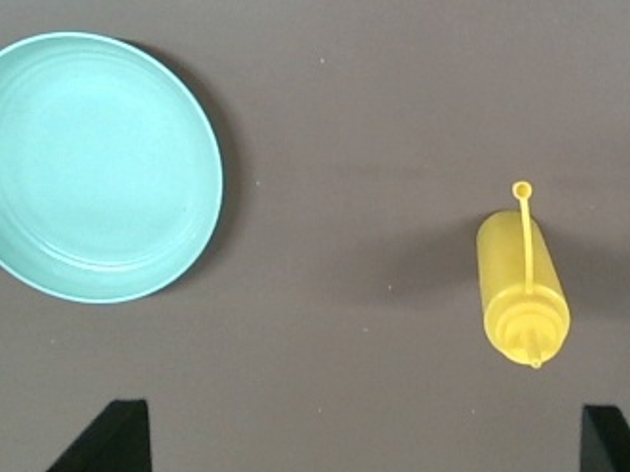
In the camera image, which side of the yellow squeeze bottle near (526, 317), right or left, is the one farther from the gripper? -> right
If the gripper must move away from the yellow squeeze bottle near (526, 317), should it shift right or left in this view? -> left
